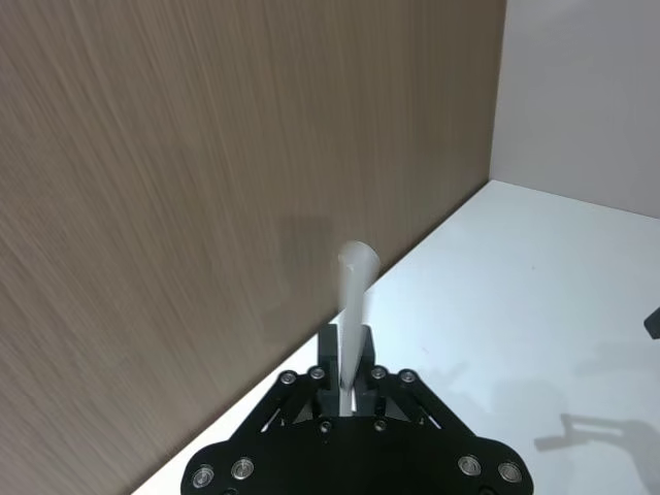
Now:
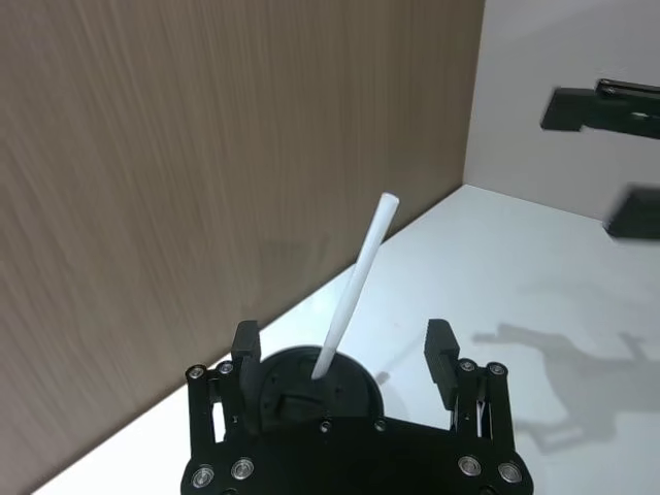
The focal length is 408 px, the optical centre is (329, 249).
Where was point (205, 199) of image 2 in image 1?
[213, 238]
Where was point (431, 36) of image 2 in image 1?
[448, 28]
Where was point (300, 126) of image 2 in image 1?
[310, 146]
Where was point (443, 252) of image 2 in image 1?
[474, 259]
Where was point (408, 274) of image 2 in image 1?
[437, 288]
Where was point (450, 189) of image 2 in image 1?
[476, 186]
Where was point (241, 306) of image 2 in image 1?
[261, 340]
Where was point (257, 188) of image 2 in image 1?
[268, 218]
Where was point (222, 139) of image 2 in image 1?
[225, 173]
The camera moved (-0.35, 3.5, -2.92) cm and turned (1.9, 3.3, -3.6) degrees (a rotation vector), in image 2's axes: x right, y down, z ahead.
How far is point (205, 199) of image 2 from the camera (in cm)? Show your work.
Same point in image 1: (213, 238)
Lens distortion: small
Without the rotation = (213, 238) rotated by (-1.9, -3.3, 3.6) degrees = (188, 243)
Shift in y = 243 - 199 = 44 px
Pixels from centre = 243 - 249 = -6 px
Depth = (focal length · move down - pixels from centre · move ahead) / shift = (408 · 3.5 - (-6) · (-2.92)) / 44 = (1428 - 17.52) / 44 = 1410.48 / 44 = 32.1 cm
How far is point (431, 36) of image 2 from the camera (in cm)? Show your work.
Same point in image 1: (448, 28)
Lens distortion: small
Without the rotation = (448, 28) rotated by (-1.9, -3.3, 3.6) degrees = (434, 55)
Shift in y = 55 - 36 = 19 px
Pixels from centre = 55 - 249 = -194 px
Depth = (focal length · move down - pixels from centre · move ahead) / shift = (408 · 3.5 - (-194) · (-2.92)) / 19 = (1428 - 566.48) / 19 = 861.52 / 19 = 45.3 cm
